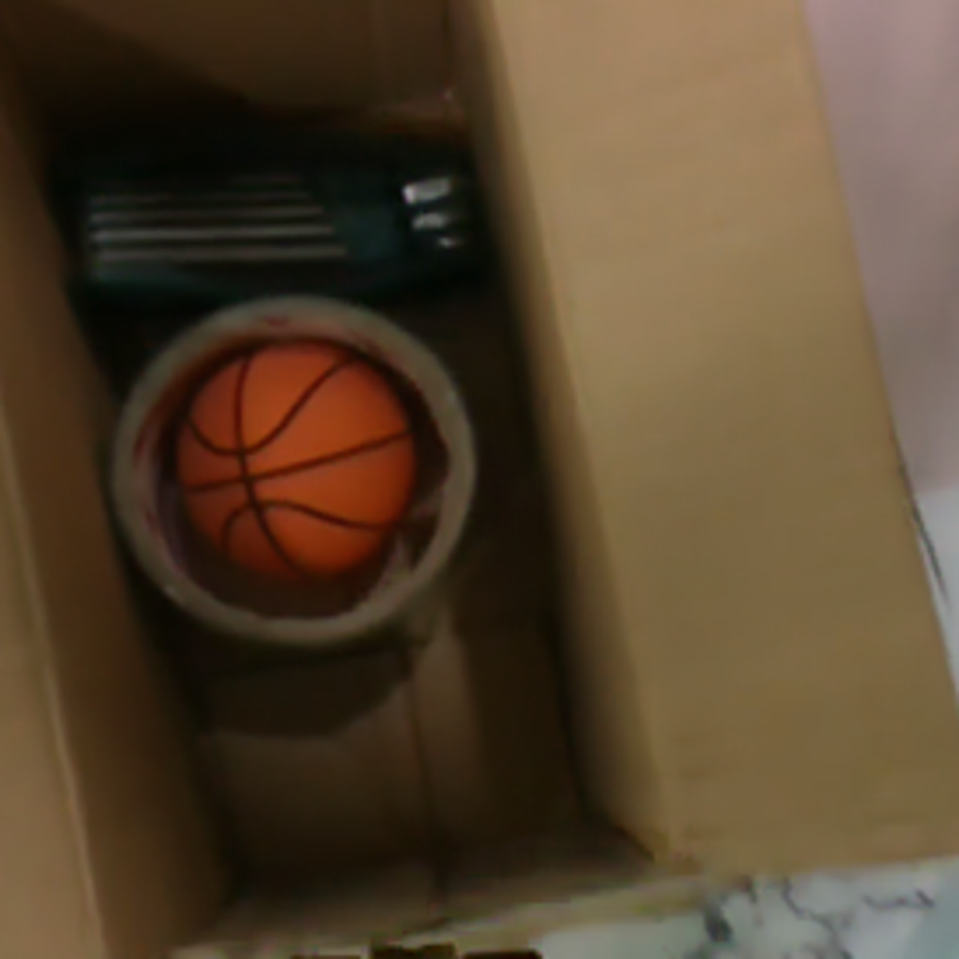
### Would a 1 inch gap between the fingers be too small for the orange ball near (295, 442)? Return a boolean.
True

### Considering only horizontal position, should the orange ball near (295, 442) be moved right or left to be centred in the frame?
Right

